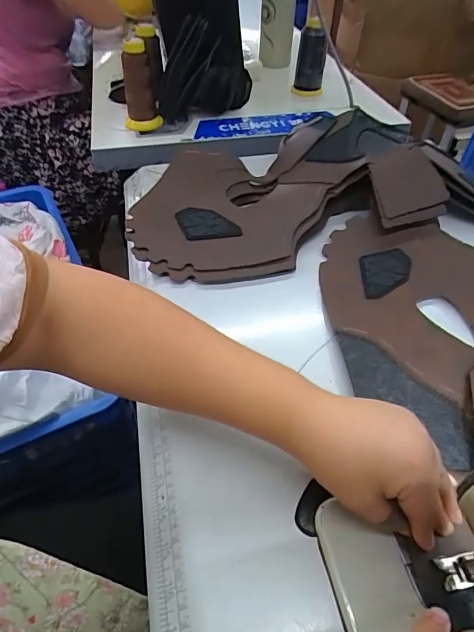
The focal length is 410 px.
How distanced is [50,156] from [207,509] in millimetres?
930

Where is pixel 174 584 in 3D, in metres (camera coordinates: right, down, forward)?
(-0.043, 0.186, 0.284)

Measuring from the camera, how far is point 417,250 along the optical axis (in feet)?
1.579

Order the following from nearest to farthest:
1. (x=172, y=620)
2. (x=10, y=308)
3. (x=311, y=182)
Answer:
(x=10, y=308) < (x=172, y=620) < (x=311, y=182)

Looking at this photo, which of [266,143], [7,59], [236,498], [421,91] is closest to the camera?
[236,498]

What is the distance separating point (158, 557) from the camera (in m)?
0.302

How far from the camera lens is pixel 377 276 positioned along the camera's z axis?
45.7 cm

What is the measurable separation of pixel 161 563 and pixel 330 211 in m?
0.432

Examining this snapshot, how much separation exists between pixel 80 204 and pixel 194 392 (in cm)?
87.2

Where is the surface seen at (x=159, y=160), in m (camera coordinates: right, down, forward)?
(-0.117, -0.235, 0.617)

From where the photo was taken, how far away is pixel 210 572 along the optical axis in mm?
283

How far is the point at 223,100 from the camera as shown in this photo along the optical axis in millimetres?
687

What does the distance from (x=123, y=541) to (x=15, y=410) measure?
0.297m

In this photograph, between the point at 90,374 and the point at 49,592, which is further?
the point at 49,592

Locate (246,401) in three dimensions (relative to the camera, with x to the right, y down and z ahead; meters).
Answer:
(0.006, 0.059, 0.282)

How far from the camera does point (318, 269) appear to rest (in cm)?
47.6

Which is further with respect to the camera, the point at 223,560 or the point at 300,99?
the point at 300,99

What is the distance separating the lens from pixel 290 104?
76.0 cm

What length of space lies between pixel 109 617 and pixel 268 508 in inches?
9.12

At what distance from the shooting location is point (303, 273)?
18.52 inches

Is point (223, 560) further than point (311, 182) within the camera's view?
No

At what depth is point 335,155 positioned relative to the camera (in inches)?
21.77

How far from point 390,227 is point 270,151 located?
25.4 centimetres
